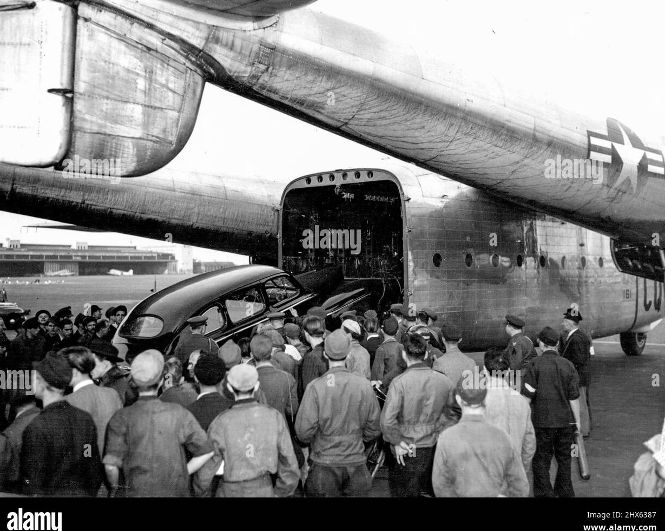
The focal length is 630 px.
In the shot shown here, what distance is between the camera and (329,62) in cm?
616

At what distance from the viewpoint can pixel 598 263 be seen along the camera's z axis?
1347 cm

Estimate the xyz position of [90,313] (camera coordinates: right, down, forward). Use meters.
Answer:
(-4.31, 0.86, 11.17)

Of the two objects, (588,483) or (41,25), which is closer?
(41,25)

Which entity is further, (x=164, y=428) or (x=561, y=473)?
(x=561, y=473)

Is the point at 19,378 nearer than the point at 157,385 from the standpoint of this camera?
No

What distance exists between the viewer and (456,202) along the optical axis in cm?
1121

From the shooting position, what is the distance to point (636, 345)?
50.7 feet

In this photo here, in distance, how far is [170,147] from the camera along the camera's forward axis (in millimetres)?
5420

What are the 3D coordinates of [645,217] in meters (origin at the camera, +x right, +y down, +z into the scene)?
(4.93, -0.75, 9.90)

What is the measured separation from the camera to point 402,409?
515cm

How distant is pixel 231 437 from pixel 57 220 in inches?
266

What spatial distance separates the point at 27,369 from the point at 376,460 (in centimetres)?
402

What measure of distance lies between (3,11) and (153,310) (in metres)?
5.03

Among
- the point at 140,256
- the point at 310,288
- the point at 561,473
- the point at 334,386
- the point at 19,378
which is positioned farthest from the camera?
the point at 140,256

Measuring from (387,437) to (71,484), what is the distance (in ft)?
7.78

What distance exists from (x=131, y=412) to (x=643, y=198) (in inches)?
329

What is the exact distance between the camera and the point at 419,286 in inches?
406

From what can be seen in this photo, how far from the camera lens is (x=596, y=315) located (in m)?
13.1

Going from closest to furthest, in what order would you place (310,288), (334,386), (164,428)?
1. (164,428)
2. (334,386)
3. (310,288)

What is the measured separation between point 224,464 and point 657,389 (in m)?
9.77

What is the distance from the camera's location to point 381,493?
21.4ft

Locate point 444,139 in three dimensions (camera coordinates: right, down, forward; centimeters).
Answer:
(130, -147, 731)
